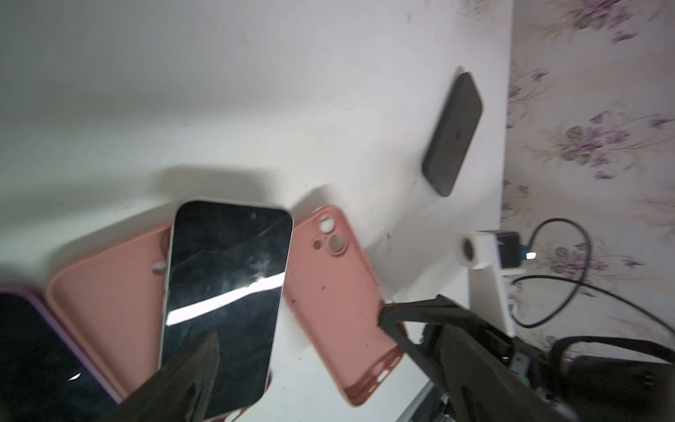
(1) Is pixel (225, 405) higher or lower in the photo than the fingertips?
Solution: In the photo, pixel (225, 405) appears lower than the fingertips.
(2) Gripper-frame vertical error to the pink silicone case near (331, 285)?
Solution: It's 2.5 inches down in the gripper's frame.
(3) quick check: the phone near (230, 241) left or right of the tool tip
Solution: I'm going with left.
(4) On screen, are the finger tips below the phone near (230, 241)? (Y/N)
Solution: Y.
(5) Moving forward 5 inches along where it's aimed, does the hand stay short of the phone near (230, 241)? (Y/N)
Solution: N.
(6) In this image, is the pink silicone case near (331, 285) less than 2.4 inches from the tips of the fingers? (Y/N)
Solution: N.
